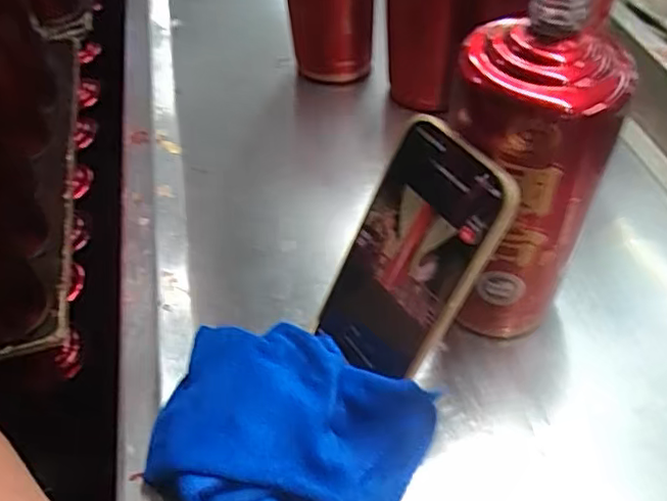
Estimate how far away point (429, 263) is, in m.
0.310
